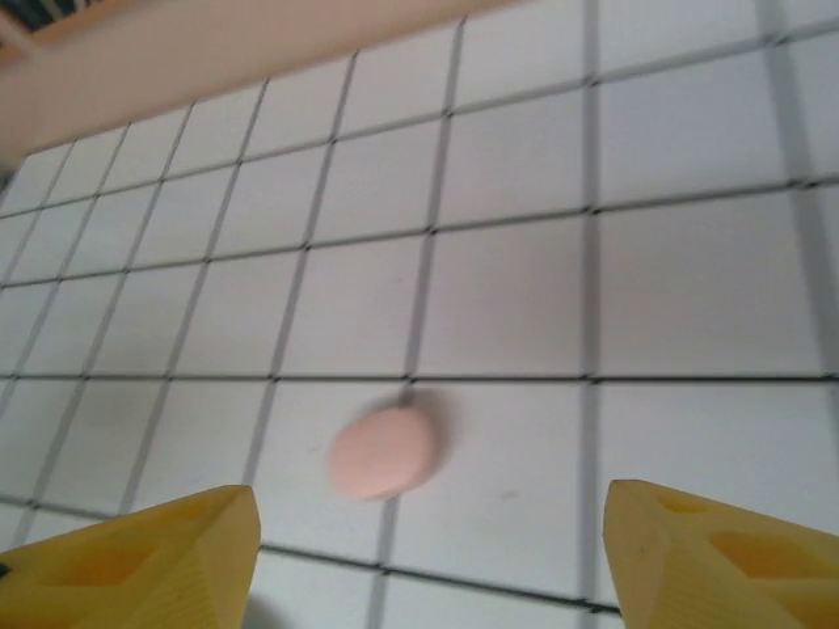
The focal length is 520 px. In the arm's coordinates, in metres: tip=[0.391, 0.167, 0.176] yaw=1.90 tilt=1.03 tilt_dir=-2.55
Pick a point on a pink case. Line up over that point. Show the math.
Pink case: at (382, 451)
Going straight down, the gripper lands at: (582, 564)
Gap right in the image ≈ -0.085 m
Gap up in the image ≈ 0.053 m
Image right, in the arm's axes = (cos(yaw), sin(yaw)) = (cos(1.90), sin(1.90)) = (-0.323, 0.946)
Image up, in the arm's axes = (-sin(yaw), cos(yaw)) = (-0.946, -0.323)
Move = gap right × image right + gap up × image up = -0.085 × (-0.323, 0.946) + 0.053 × (-0.946, -0.323) = (-0.023, -0.098) m
Target = tip + move = (0.391, 0.167) + (-0.023, -0.098) = (0.368, 0.069) m
Length of the move = √((-0.023)² + (-0.098)²) = 0.101 m
Lined up already (within 0.02 m)? 0.101 ≥ 0.02, so no
